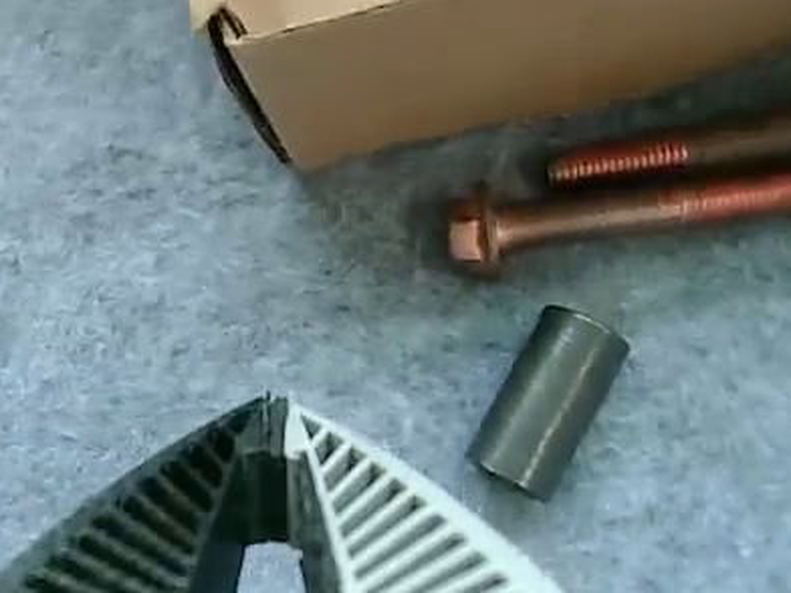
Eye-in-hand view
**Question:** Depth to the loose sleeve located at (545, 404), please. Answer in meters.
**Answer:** 0.165 m

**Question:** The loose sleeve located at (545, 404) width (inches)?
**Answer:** 0.7 in

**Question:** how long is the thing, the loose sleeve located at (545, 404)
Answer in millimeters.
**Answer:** 34 mm

